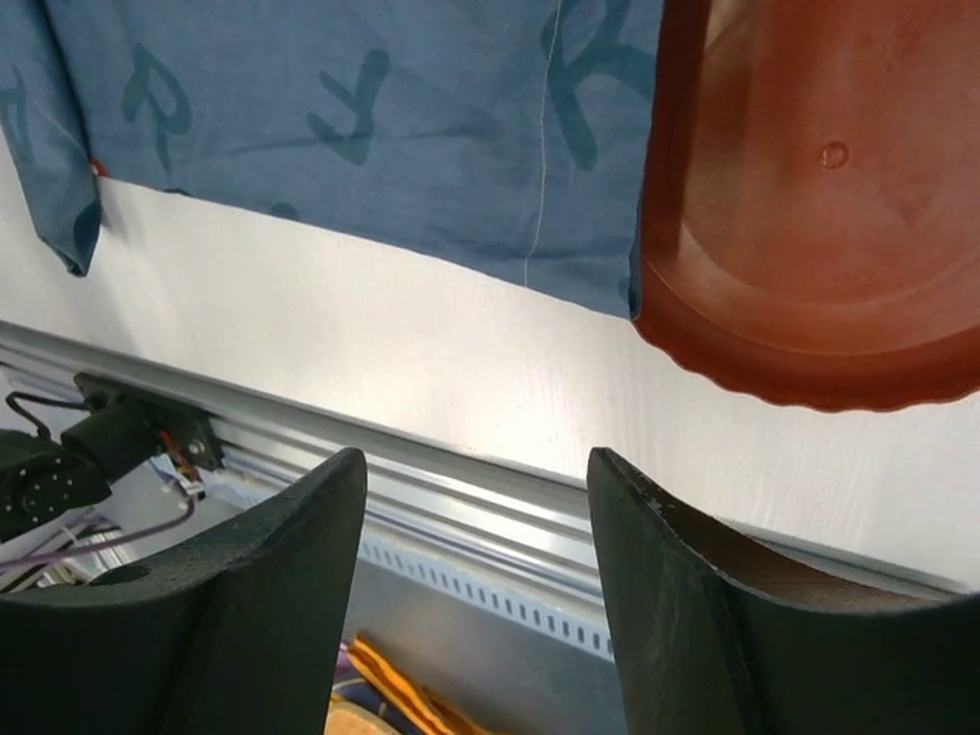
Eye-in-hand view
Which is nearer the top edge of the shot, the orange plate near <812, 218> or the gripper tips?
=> the orange plate near <812, 218>
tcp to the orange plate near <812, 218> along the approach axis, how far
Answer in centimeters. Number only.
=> 8.9
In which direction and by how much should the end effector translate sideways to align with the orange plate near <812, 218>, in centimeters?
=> 11.3 to the right
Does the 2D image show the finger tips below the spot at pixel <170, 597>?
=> no
